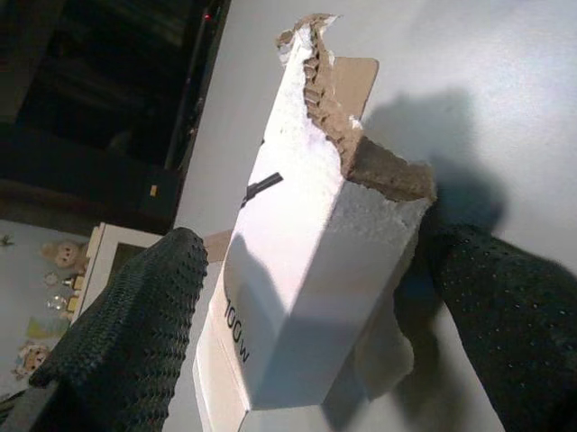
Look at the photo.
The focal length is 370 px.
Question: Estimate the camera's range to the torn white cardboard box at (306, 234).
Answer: around 8.2 cm

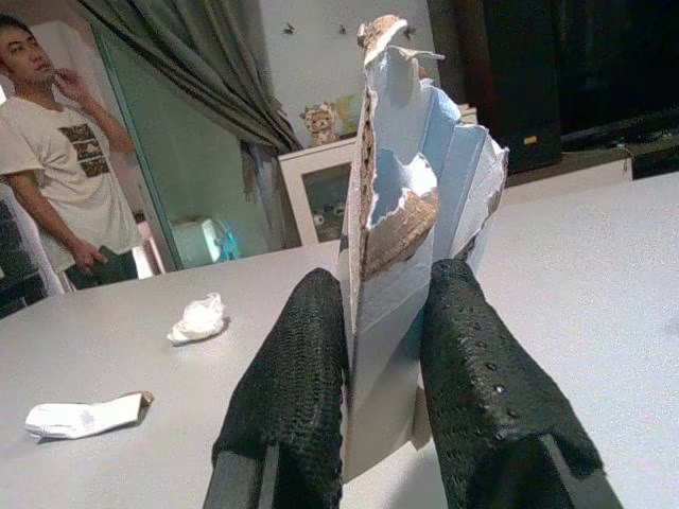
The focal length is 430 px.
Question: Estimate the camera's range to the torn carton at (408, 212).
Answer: around 6.6 cm

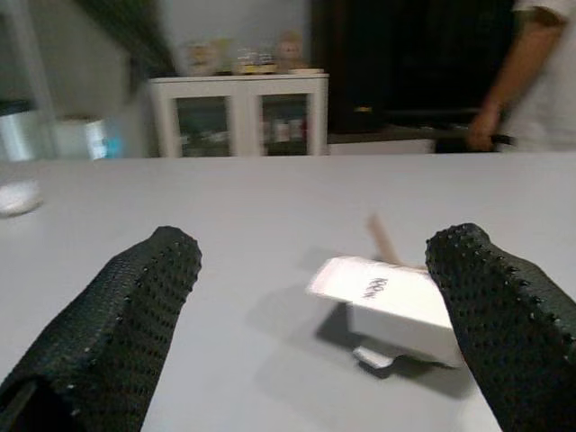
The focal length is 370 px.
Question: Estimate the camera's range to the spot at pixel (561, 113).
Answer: around 97.1 cm

